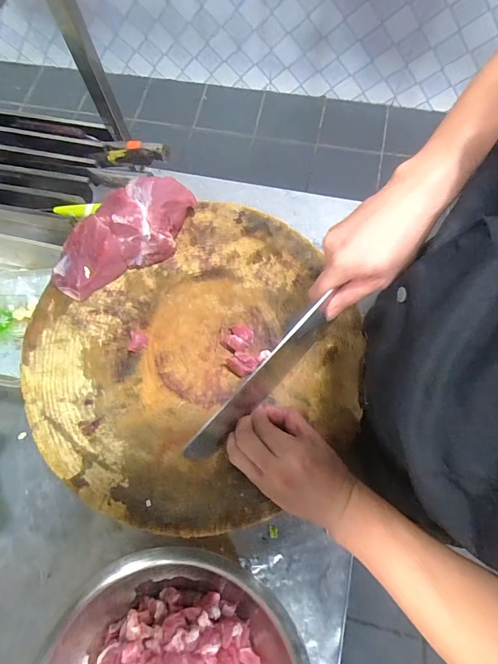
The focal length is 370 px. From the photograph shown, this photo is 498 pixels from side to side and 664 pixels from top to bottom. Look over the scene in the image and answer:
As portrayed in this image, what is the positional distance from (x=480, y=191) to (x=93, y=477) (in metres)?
0.438

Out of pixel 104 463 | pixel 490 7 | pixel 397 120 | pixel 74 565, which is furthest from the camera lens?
pixel 397 120

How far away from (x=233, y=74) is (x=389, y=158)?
85.0 centimetres

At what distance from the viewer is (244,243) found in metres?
0.489

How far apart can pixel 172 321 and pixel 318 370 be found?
7.39 inches

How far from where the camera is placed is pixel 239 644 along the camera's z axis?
1.475ft

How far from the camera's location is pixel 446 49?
1.485m

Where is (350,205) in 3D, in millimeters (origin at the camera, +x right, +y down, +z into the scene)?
(187, -232, 675)

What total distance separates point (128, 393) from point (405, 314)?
1.019 feet

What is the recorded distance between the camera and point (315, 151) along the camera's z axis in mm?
1695

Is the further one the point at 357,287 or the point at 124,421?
the point at 124,421

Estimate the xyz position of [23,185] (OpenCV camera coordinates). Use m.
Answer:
(-0.355, -0.231, 0.576)

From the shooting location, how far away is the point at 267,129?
1647 millimetres

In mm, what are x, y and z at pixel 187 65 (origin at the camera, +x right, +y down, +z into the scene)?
(-287, -1244, 1709)

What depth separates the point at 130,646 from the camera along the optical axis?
42.5 centimetres

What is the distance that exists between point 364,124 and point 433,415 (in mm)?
1870

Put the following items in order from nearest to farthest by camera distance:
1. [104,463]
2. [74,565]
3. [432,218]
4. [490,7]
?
[432,218]
[104,463]
[74,565]
[490,7]

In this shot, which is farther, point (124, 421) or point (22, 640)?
point (22, 640)

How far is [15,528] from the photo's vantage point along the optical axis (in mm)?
513

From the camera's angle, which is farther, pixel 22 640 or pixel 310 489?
pixel 22 640

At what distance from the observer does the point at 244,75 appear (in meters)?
1.733

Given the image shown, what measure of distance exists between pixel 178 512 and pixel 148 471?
5.3 cm

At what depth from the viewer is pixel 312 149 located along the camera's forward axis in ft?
5.562
